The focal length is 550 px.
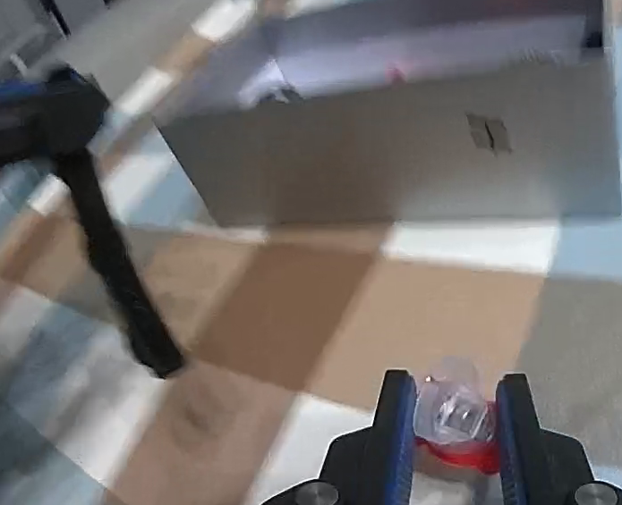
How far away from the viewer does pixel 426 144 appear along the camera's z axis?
0.596 ft

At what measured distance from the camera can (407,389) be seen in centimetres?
11.1

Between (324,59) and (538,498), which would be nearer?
(538,498)

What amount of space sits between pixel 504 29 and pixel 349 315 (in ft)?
0.491

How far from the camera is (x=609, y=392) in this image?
0.432 feet

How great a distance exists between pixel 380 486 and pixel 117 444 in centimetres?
15.3

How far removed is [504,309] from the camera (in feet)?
0.549

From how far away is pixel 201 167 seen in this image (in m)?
0.240

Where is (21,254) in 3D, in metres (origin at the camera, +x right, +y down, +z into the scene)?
(-0.221, 0.002, 0.374)

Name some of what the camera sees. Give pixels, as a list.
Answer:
- red band [456,425]

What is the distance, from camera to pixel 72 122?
0.460 ft

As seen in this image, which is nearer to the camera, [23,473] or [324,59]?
[23,473]

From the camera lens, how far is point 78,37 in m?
0.743

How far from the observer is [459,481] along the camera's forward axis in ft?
0.445

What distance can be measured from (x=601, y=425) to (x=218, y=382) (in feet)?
0.437

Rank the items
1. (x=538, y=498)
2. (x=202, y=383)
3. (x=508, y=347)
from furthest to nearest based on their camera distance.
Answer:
(x=202, y=383)
(x=508, y=347)
(x=538, y=498)

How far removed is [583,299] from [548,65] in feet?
0.241

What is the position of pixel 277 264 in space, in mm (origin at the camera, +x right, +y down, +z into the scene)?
(-14, 5, 234)
